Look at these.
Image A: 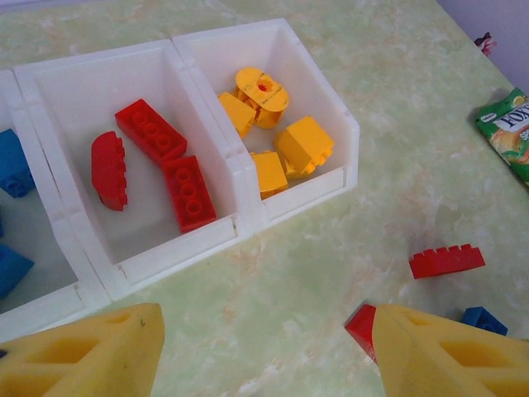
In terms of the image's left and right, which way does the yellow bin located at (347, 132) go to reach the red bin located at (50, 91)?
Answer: Left.
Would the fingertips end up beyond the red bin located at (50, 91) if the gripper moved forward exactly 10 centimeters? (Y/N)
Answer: N.
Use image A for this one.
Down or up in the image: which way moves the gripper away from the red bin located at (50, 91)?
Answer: Down.
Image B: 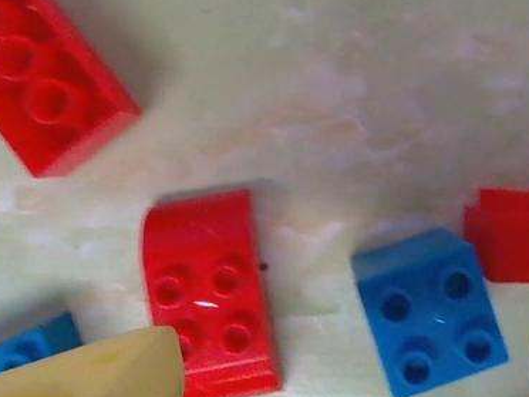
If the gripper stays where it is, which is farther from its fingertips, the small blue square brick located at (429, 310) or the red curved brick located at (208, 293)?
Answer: The red curved brick.
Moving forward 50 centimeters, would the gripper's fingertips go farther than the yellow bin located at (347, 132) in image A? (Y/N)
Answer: Y.
